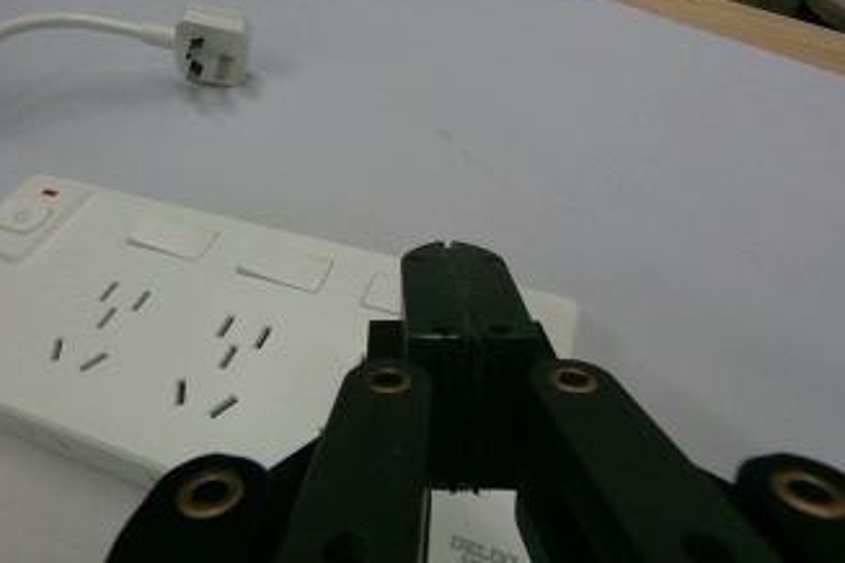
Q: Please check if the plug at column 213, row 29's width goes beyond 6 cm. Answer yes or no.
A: no
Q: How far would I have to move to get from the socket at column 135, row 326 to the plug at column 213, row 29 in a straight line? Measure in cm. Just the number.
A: 17.3
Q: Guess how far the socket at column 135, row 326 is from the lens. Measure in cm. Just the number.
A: 16.9
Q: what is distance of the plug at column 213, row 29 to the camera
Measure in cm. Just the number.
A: 27.8
